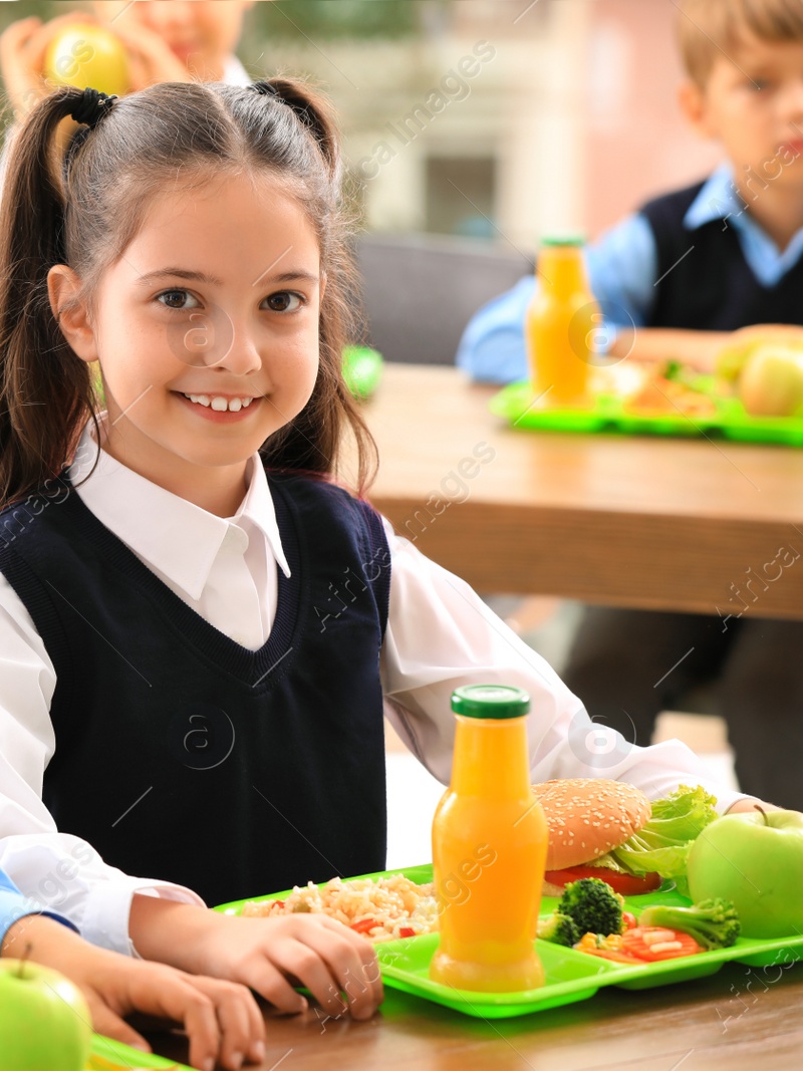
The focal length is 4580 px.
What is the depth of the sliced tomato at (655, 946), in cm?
208.4
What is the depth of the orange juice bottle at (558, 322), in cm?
328.8
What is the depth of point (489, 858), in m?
2.03
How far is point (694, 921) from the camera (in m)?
2.09
